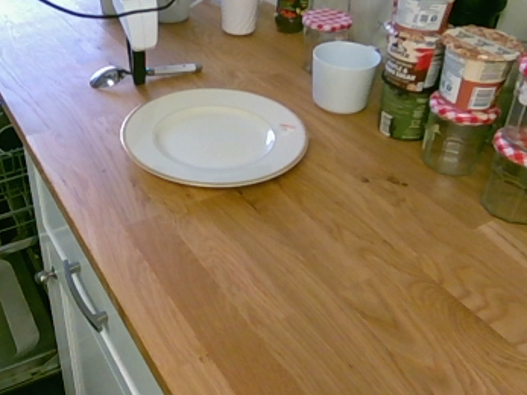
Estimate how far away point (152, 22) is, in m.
0.836
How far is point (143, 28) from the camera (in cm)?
83.7
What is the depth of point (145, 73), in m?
0.953
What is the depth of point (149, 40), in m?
0.848
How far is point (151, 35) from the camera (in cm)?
84.5
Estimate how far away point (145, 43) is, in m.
0.849
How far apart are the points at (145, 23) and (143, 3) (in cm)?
2.7
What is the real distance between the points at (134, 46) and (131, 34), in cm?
1.9
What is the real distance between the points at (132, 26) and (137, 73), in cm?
12.8
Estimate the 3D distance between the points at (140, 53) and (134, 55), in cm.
1.0
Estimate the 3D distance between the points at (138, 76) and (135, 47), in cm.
10.8
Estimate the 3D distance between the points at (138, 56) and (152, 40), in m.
0.084
